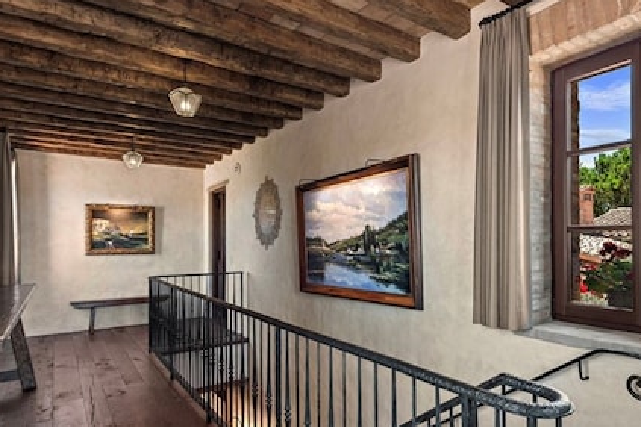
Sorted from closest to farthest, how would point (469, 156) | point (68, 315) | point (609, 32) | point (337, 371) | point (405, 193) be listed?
point (609, 32) < point (469, 156) < point (405, 193) < point (337, 371) < point (68, 315)

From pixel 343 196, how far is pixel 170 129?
2.52 meters

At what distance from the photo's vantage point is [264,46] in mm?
3127

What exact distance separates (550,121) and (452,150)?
65 centimetres

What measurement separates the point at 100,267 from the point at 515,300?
21.5ft

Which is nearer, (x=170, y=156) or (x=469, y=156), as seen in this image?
(x=469, y=156)

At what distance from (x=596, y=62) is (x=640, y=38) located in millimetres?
227

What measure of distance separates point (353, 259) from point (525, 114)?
2.03 meters

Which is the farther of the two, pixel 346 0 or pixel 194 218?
pixel 194 218

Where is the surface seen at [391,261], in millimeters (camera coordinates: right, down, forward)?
(592, 394, 3321)

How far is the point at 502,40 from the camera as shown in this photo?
7.82 feet

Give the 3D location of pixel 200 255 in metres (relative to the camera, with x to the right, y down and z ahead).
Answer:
(-2.06, 0.77, 7.67)

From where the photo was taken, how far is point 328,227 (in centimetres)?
423

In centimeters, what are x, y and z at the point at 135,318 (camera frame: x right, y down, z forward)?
(-292, 173, 703)

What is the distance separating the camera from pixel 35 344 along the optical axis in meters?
5.82

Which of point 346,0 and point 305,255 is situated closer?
point 346,0

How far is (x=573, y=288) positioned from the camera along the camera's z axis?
2.23 m

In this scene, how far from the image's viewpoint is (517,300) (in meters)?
2.16

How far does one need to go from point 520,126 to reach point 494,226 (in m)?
0.57

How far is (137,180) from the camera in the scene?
23.8 ft

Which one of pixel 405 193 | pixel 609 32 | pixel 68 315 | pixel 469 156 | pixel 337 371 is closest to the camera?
pixel 609 32

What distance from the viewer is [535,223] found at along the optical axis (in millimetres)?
2271

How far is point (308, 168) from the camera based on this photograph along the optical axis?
4691mm
